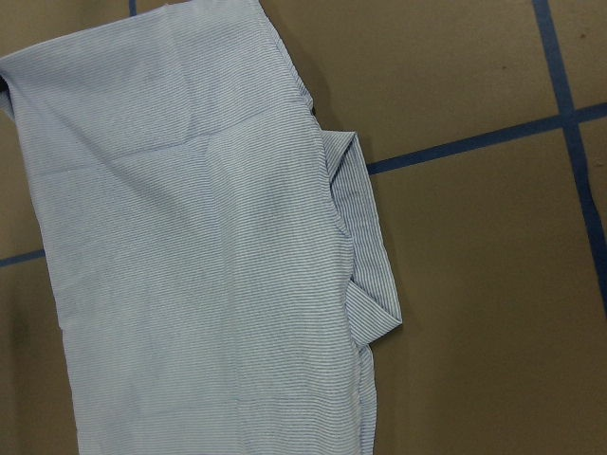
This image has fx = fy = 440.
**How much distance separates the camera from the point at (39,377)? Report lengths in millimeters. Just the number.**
529

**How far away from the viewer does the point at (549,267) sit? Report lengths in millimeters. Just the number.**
315

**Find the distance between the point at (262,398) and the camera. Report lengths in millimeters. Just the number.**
383

